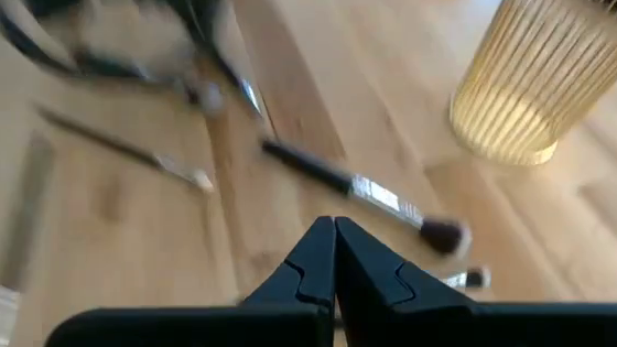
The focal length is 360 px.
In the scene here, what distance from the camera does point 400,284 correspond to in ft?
0.216

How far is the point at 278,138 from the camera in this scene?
9.80 inches

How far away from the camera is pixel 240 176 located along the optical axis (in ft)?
0.753

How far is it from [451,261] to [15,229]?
0.250 m

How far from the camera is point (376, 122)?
0.261 metres

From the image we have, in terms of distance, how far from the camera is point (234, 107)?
26.4cm

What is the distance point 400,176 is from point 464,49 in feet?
0.517

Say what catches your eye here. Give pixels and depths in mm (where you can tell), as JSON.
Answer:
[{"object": "small ribbed yellowish glass cup", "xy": [541, 75]}, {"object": "brush", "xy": [369, 194], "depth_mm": 215}]

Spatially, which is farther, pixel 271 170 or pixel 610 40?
pixel 271 170

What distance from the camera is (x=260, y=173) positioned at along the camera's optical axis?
23.2 centimetres

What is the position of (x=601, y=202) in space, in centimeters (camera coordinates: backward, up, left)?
(-23.0, -1.8, -18.8)

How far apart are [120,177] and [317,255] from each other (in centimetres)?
19.2

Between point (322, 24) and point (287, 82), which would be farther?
point (322, 24)

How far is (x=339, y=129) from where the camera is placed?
0.840 ft

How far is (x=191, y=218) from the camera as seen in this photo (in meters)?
0.211

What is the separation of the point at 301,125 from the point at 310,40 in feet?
0.328

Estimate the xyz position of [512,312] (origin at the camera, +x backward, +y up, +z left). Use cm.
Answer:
(-3.6, -1.4, -2.0)

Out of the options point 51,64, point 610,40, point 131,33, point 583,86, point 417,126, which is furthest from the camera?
point 131,33
